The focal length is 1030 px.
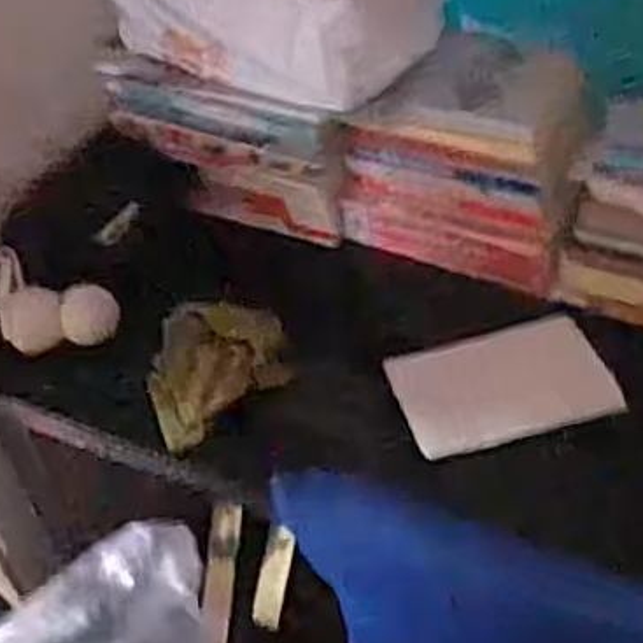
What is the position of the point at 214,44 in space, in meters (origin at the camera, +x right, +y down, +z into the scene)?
(-0.114, -0.295, 1.117)

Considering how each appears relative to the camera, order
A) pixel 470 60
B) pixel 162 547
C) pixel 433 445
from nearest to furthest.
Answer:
pixel 162 547, pixel 433 445, pixel 470 60

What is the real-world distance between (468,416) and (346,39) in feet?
1.315

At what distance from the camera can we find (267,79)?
3.700 ft

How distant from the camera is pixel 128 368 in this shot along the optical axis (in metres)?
1.267

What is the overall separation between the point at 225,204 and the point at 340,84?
298mm

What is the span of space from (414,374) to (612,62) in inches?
15.74

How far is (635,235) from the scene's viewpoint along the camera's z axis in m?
1.091

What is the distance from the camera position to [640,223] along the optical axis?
108.8 centimetres

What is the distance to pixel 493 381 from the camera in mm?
1086

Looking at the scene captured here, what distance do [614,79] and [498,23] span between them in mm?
142

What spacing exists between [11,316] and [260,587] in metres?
0.725

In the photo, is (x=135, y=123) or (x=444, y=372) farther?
(x=135, y=123)

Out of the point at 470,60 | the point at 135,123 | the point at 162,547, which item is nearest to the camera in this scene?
the point at 162,547

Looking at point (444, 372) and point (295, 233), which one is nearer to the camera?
point (444, 372)

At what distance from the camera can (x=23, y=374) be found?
1.242 m

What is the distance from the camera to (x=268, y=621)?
1648 mm

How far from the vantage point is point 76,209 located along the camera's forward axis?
1199mm

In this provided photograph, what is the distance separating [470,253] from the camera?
118.0 cm

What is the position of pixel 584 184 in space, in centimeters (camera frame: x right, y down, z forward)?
(27.6, -14.3, 108.1)

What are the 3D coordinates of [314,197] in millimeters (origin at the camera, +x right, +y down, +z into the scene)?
(-8, -149, 1243)

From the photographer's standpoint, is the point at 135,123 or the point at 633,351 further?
the point at 135,123

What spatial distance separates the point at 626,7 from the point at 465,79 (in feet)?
0.597
